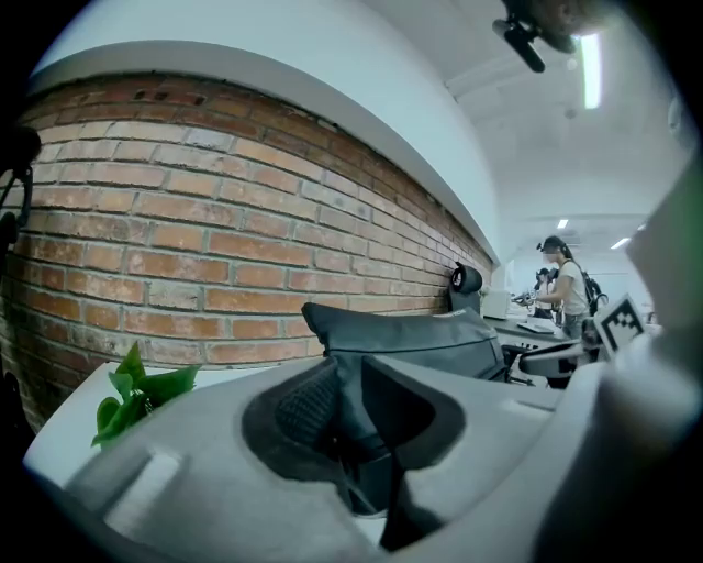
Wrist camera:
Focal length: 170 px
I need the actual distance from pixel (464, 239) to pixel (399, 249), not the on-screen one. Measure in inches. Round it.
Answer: roughly 32 inches
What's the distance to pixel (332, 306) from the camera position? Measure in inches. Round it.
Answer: Looks like 18 inches.
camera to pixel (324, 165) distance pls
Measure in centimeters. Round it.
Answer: Close to 41 centimeters.
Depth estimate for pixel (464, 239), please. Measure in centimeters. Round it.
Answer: It's about 109 centimeters away.
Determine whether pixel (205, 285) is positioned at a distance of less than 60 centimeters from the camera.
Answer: yes
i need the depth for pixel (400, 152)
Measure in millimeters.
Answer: That's 467 millimeters.
